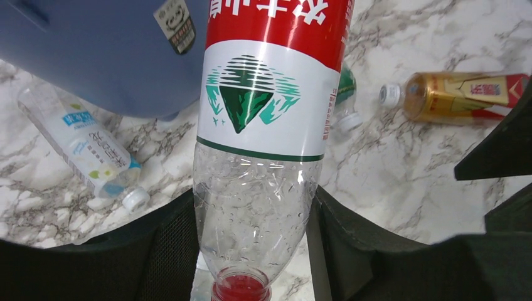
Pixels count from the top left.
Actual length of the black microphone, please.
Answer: No black microphone in this image.
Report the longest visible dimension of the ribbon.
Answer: Can't see any ribbon.
